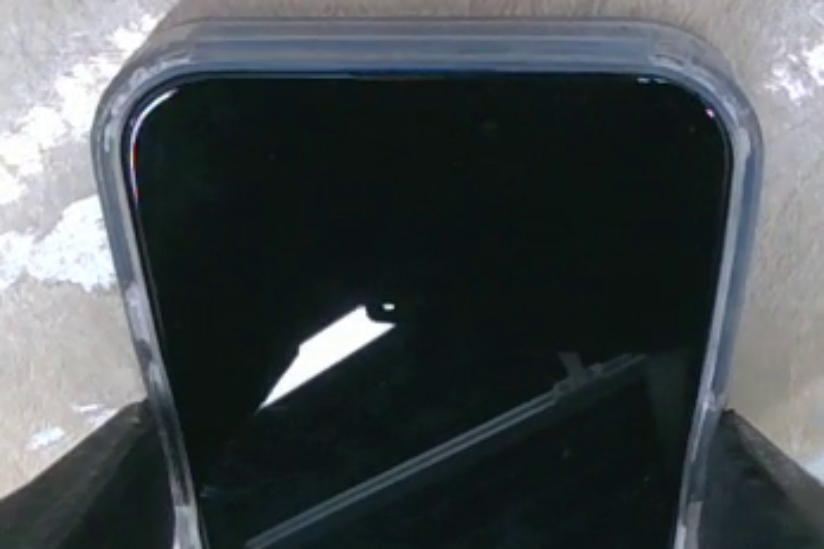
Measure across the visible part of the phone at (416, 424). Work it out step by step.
Actual size ~ 7.5 cm
Edge pixels: (160, 424), (713, 424)
Size in the image = 713 - 160 = 553 px
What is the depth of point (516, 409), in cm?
13.9
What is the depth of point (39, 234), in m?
0.137
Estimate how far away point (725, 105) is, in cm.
11.7
